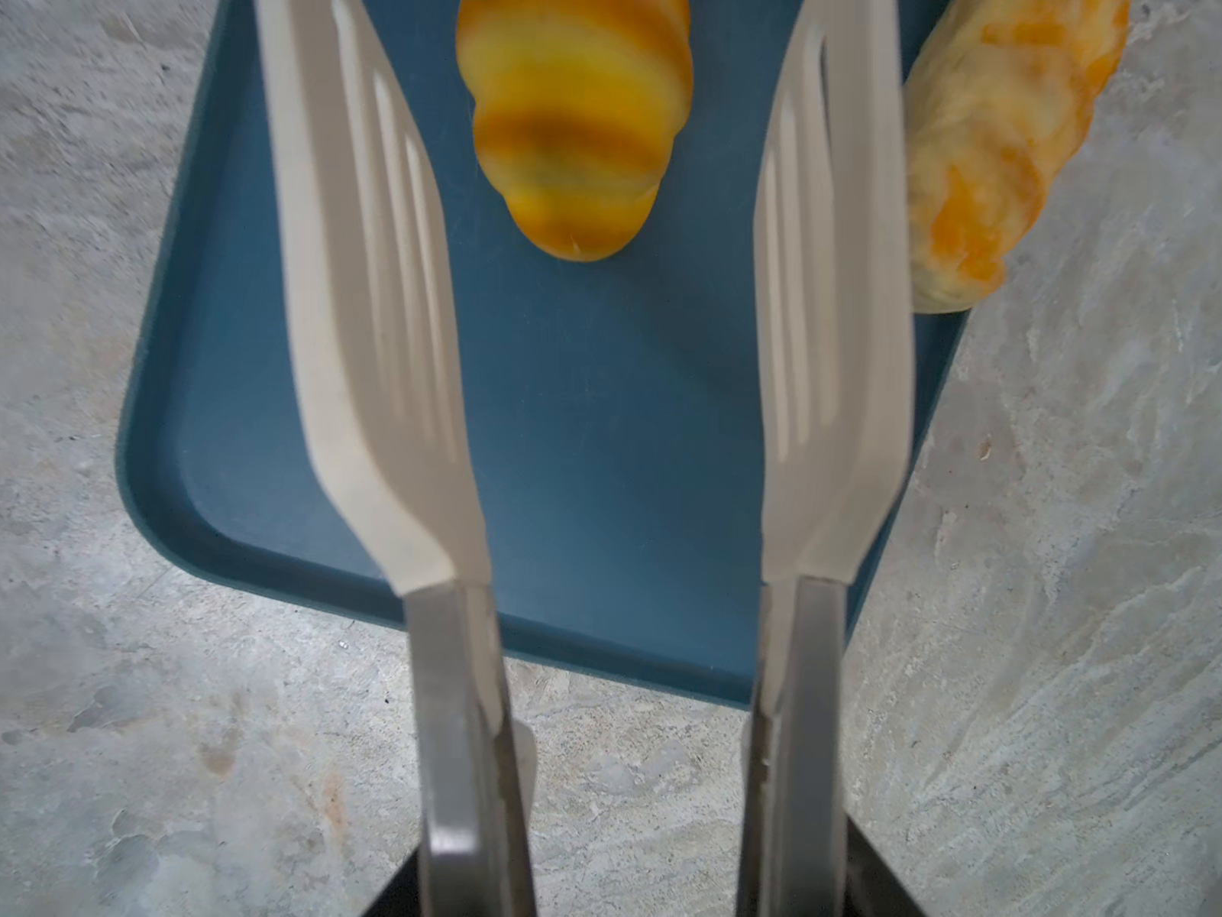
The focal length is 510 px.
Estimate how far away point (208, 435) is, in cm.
16.7
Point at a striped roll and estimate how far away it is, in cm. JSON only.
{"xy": [575, 134], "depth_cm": 14.0}
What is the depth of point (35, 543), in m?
0.16
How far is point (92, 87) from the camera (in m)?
0.15
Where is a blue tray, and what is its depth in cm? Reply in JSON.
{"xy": [599, 491], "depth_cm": 19.8}
